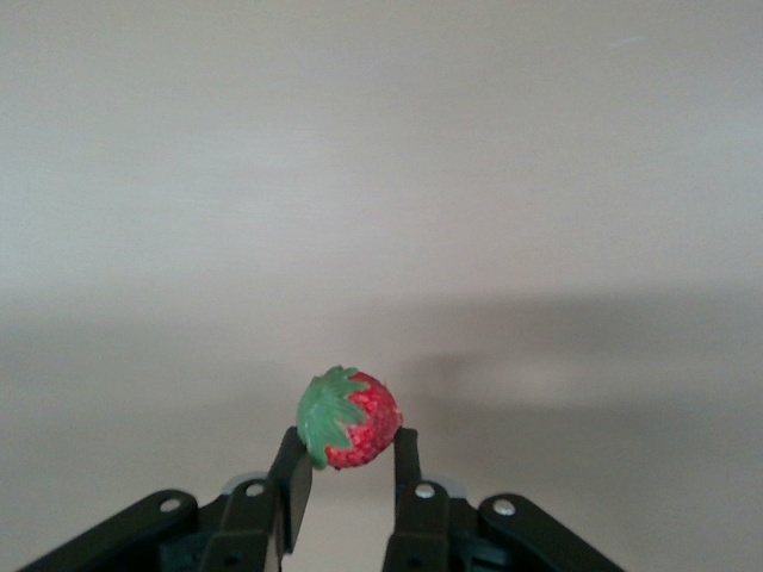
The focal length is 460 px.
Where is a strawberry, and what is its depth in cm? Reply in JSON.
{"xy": [348, 414], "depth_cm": 13.8}
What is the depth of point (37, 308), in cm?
25.7
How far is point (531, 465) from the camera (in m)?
0.232
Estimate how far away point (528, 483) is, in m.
0.233
